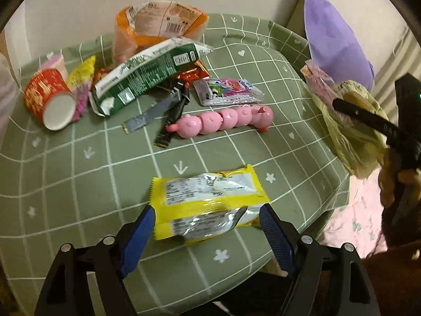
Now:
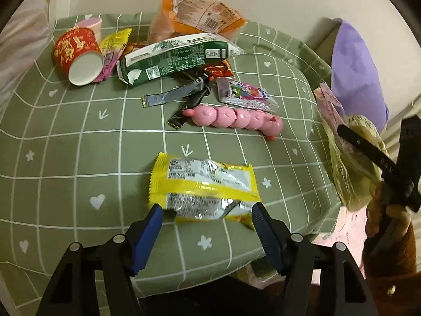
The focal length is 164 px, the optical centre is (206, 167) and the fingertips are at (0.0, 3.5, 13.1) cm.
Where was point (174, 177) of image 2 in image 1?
[173, 202]
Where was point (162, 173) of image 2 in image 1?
[160, 200]
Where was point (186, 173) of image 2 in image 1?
[184, 195]
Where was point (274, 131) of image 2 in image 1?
[266, 121]
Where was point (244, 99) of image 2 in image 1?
[226, 96]
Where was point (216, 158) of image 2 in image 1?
[212, 167]
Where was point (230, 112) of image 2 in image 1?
[215, 116]
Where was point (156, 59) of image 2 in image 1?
[125, 82]
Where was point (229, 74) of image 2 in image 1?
[205, 74]
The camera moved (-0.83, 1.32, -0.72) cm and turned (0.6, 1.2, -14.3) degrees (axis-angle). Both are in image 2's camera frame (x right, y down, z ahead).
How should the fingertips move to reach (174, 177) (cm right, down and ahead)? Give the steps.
Match in image 1: (173, 202)
Lens distortion: too large to triangulate
Depth by eye ≈ 13.6 cm
Right of the camera = (x - centre x) * depth / focal length = (174 - 206) * 13.6 / 164 = -2.7 cm
Down from the camera = (y - centre y) * depth / focal length = (177 - 167) * 13.6 / 164 = 0.8 cm
Offset = (right, down, depth) - fingertips = (-2.7, 0.8, 13.6) - (0.0, 3.5, 13.1) = (-2.7, -2.7, 0.5) cm
Would the fingertips close on that exact spot? no
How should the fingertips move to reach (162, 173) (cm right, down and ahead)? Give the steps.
Match in image 1: (160, 200)
Lens distortion: small
Corrected for the turn = (160, 200) rotated by (-0.6, -1.2, 14.3) degrees = (149, 189)
Shift in y = 189 - 173 = 16 px
Pixels from centre = 189 - 167 = 22 px
Depth = (focal length * move down - pixels from centre * move ahead) / shift = (164 * 1.32 - 22 * (-0.72)) / 16 = (216.48 - (-15.84)) / 16 = 232.32 / 16 = 14.5 cm
Right of the camera = (x - centre x) * depth / focal length = (162 - 206) * 14.5 / 164 = -3.9 cm
Down from the camera = (y - centre y) * depth / focal length = (173 - 167) * 14.5 / 164 = 0.5 cm
Offset = (right, down, depth) - fingertips = (-3.9, 0.5, 14.5) - (0.0, 3.5, 13.1) = (-3.9, -3.0, 1.4) cm
Would the fingertips close on that exact spot? no
